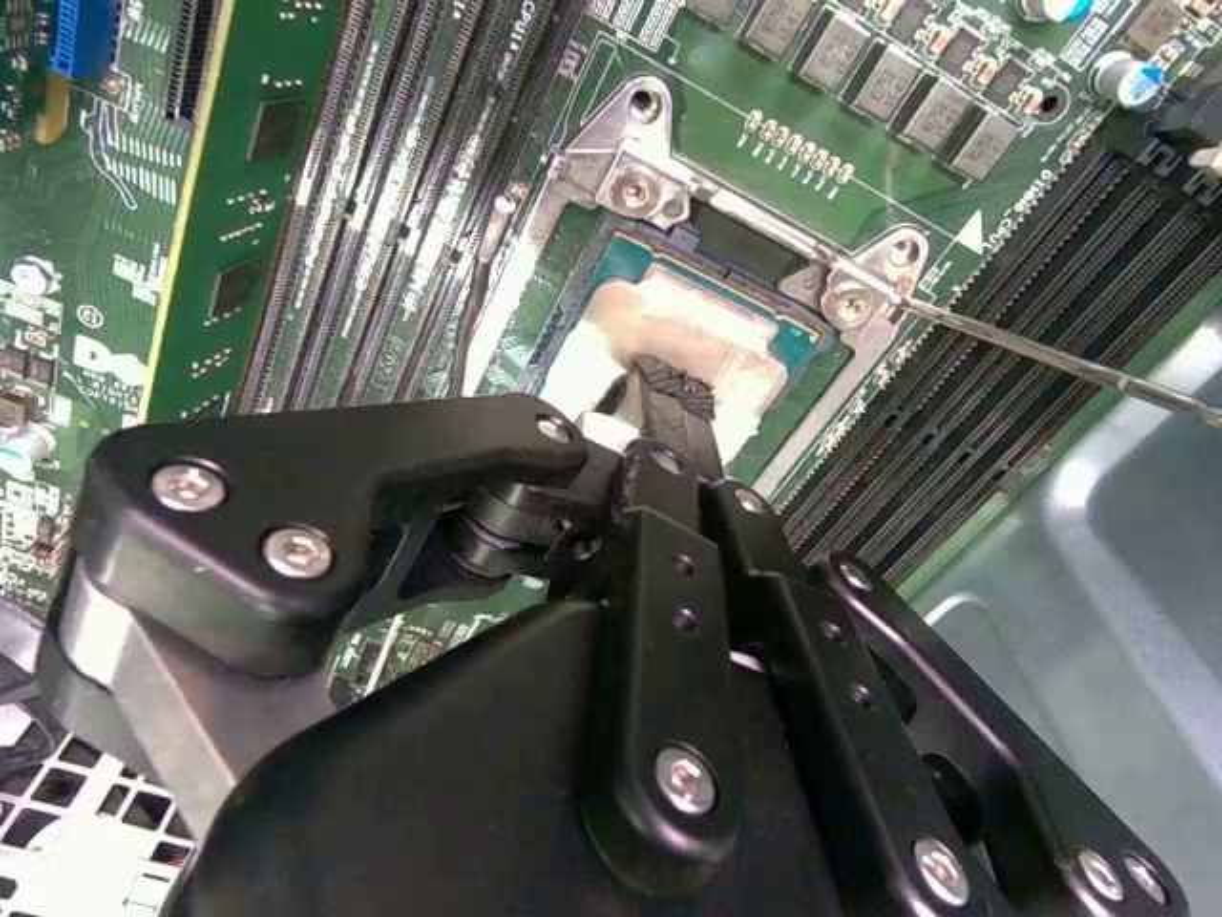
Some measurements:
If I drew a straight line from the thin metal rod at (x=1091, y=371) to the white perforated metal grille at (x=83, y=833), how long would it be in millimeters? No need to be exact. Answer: around 299 millimetres
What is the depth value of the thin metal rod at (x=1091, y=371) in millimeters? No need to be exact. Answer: around 154 millimetres
